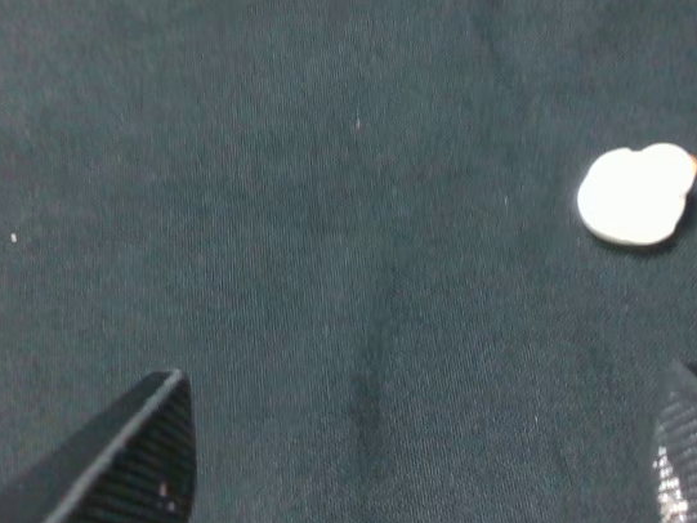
| the white duck toy left-right relation to gripper | Right |
| fingertip approach distance the white duck toy | 22cm |
